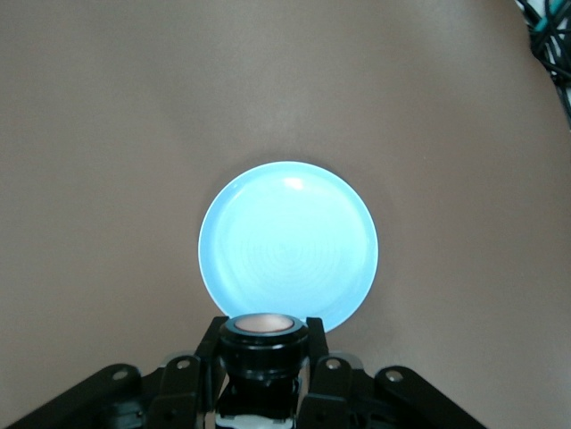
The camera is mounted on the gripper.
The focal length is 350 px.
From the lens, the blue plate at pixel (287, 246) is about 372 mm away.
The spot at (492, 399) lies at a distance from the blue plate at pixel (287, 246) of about 282 mm.
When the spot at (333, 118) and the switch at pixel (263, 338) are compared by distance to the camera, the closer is the switch at pixel (263, 338).
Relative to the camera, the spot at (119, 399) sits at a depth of 102 mm.
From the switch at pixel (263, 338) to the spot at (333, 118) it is 292 mm.
